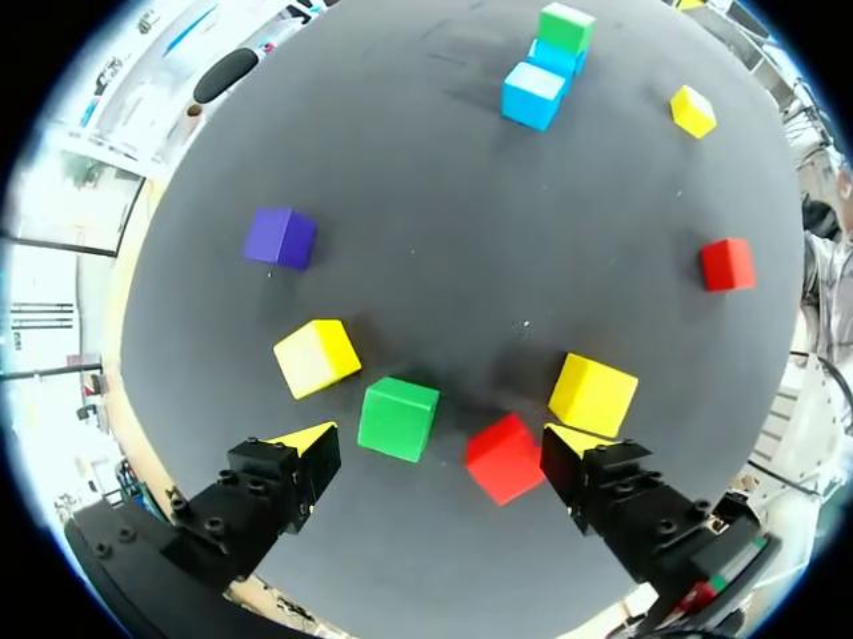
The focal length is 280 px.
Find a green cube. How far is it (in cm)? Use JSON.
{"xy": [397, 420], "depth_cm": 11.7}
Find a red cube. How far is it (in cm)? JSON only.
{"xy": [505, 457], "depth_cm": 11.2}
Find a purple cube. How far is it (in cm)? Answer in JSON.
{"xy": [281, 238], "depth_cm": 12.7}
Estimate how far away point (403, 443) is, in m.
0.117
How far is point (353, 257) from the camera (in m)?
0.152
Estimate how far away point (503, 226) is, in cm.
14.0
